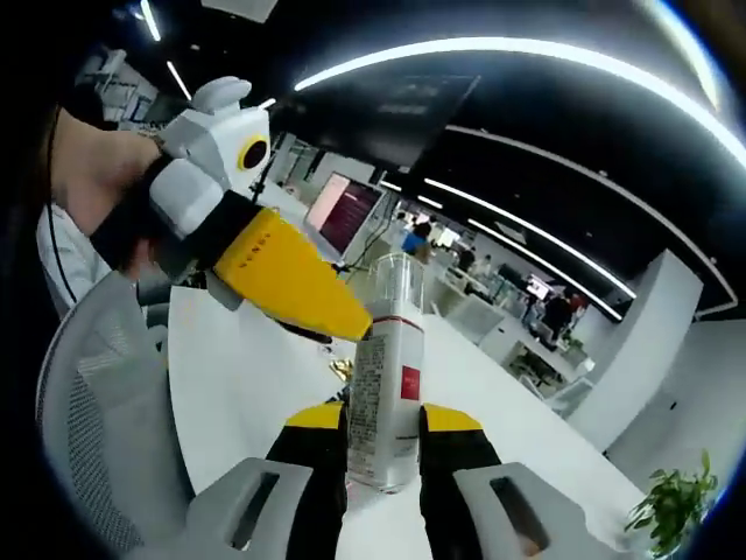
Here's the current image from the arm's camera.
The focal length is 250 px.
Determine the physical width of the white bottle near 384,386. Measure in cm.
3.3 cm
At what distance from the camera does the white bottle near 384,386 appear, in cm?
10.2 cm
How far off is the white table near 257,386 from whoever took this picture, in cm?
33.6 cm
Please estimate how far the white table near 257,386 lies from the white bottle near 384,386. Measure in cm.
33.6 cm
